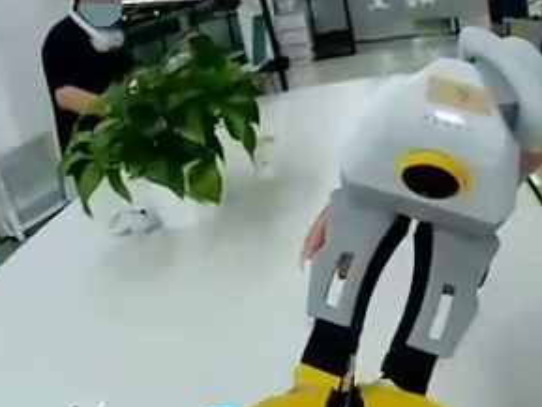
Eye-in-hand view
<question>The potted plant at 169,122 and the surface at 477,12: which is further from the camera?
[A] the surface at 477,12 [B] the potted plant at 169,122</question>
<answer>[A] the surface at 477,12</answer>
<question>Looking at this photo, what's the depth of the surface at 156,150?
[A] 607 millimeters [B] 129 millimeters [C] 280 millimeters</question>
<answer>[A] 607 millimeters</answer>
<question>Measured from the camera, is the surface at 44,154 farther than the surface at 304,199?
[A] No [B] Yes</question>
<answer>[B] Yes</answer>
